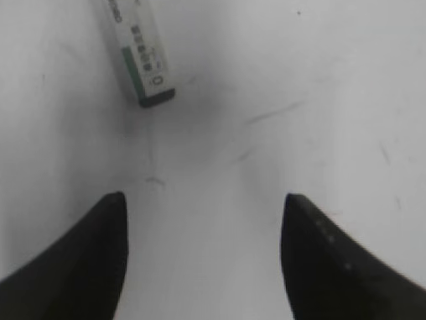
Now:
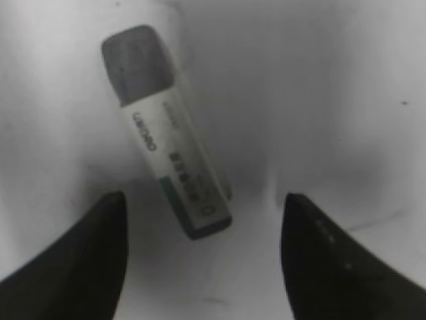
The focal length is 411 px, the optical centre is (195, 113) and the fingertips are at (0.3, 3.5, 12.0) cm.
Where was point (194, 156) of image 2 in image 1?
[151, 31]
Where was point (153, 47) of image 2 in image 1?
out of view
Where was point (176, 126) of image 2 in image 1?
[138, 3]
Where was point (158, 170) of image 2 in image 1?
[121, 40]
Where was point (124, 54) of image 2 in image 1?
out of view
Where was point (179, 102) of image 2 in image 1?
out of view
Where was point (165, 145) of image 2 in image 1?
[129, 19]
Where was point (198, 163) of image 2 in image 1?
[153, 37]
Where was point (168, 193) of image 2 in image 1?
[127, 61]
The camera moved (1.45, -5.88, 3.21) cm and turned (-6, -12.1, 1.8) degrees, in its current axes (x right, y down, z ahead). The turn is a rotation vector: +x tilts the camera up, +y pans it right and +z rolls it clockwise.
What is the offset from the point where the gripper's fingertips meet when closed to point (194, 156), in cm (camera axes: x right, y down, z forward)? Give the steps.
Same point in image 1: (151, 31)
Lens distortion: small
With the camera's turn undone = (151, 31) rotated by (6, 12.1, -1.8) degrees = (235, -15)
Shift in y = -15 - 156 = -171 px
Pixels from centre = -15 - 113 = -128 px
Depth = (focal length * move down - pixels from centre * move ahead) / shift = (411 * (-5.88) - (-128) * 3.21) / (-171) = (-2416.68 - (-410.88)) / (-171) = -2005.8 / (-171) = 11.7 cm
Right of the camera = (x - centre x) * depth / focal length = (194 - 195) * 11.7 / 411 = 0.0 cm
Down from the camera = (y - centre y) * depth / focal length = (156 - 113) * 11.7 / 411 = 1.2 cm
Offset = (right, down, depth) - fingertips = (0.0, 1.2, 11.7) - (0.3, 3.5, 12.0) = (-0.3, -2.3, -0.3) cm
Is that point where the fingertips would close? no
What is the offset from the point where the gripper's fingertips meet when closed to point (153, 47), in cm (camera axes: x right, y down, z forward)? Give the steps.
Same point in image 1: out of view, so can't triangulate
Estimated depth: about 11.1 cm
Right of the camera = (x - centre x) * depth / focal length = (153 - 195) * 11.1 / 411 = -1.1 cm
Down from the camera = (y - centre y) * depth / focal length = (47 - 113) * 11.1 / 411 = -1.8 cm
Offset = (right, down, depth) - fingertips = (-1.1, -1.8, 11.1) - (0.3, 3.5, 12.0) = (-1.4, -5.3, -0.9) cm
Is that point where the fingertips would close? no
